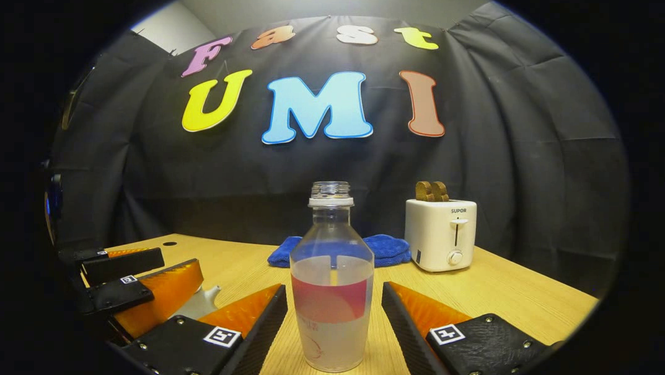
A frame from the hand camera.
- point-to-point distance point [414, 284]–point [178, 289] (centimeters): 35.0
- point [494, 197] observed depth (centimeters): 50.5
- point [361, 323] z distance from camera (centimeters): 10.9
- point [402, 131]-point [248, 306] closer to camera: point [248, 306]
